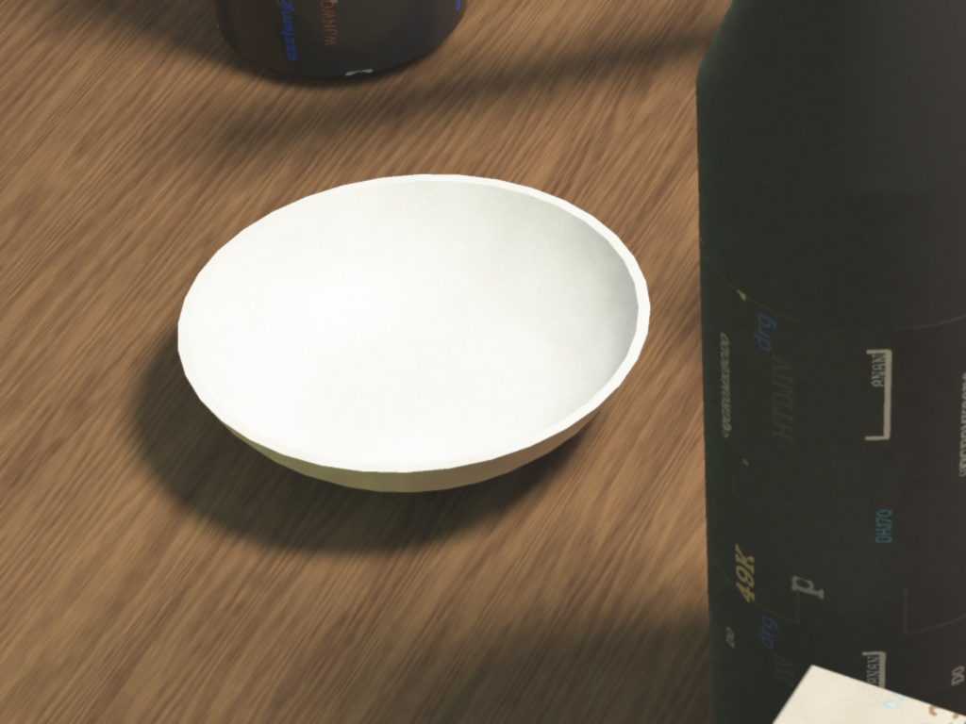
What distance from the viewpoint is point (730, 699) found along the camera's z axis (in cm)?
82.5

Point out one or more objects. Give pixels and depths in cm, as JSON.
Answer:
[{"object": "bowl", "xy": [414, 330], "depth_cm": 96.8}]

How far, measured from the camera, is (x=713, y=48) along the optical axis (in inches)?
28.75

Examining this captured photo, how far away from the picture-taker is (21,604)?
2.944 ft

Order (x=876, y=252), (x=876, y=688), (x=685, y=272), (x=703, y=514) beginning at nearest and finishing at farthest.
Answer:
(x=876, y=252) < (x=876, y=688) < (x=703, y=514) < (x=685, y=272)

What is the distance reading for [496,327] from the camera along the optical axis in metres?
0.97

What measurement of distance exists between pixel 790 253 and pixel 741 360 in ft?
0.12

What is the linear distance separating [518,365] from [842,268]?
0.24 meters

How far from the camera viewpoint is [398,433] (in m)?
0.94

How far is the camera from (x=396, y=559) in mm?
902

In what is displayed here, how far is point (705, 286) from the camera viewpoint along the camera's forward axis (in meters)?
0.76

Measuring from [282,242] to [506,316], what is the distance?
66 mm

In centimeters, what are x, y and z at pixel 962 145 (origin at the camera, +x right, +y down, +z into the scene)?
(9.7, -4.4, 70.4)

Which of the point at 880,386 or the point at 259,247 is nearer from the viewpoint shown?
the point at 880,386

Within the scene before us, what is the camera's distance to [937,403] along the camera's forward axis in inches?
29.19

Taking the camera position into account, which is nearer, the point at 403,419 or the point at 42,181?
the point at 403,419

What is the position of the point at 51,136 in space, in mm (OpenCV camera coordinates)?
(-131, -69, 1057)
